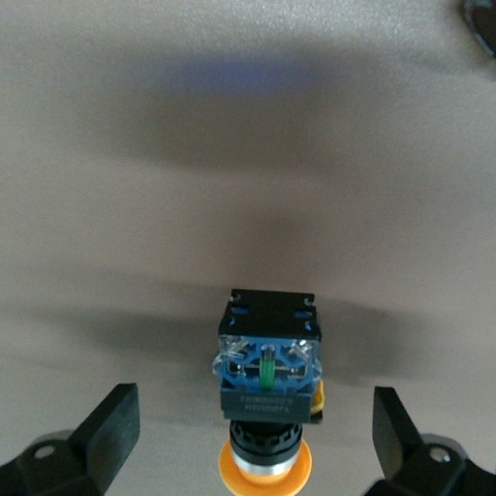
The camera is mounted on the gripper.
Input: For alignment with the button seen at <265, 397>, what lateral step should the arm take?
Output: 0.003 metres to the right.
